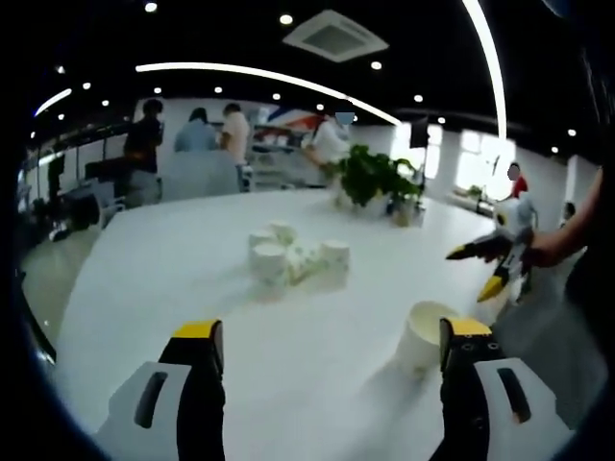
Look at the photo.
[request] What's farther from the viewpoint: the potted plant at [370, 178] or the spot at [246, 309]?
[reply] potted plant at [370, 178]
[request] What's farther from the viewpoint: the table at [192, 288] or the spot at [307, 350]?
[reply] table at [192, 288]
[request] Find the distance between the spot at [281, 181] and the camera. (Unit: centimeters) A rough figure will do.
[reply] 251
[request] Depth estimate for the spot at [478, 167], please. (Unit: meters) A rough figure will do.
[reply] 3.70
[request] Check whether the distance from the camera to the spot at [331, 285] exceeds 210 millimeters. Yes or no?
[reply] Yes.
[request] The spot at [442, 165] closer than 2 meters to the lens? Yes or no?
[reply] No.
